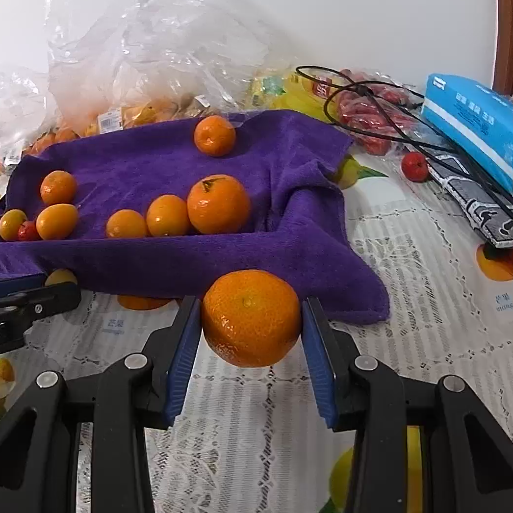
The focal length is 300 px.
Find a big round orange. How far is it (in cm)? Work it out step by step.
Position in the image: (214, 133)
Edge pixels: (206, 154), (224, 118)
Span in pixels = √((224 − 206)² + (154 − 118)²) = 40 px
Physical span ≈ 4.1 cm
Depth = focal length × physical span / span in pixels = 300 × 4.1 / 40 = 30.8 cm
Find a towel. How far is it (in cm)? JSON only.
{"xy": [162, 268], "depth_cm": 17.2}
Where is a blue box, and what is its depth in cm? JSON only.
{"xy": [486, 128], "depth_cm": 20.4}
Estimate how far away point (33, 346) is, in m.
0.157
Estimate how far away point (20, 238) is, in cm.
22.5
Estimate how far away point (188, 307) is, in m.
0.107
